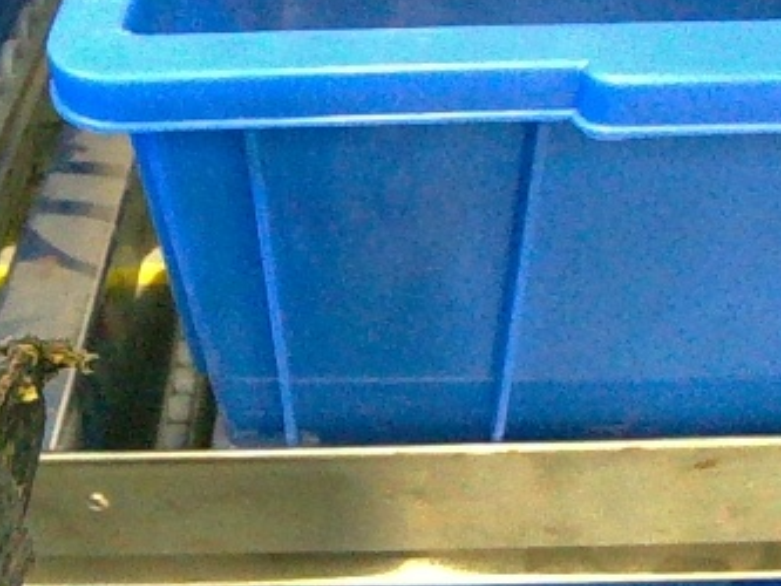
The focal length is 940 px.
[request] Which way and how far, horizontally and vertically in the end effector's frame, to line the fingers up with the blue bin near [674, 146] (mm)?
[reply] right by 62 and down by 31
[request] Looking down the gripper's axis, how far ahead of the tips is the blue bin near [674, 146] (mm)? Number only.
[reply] 114
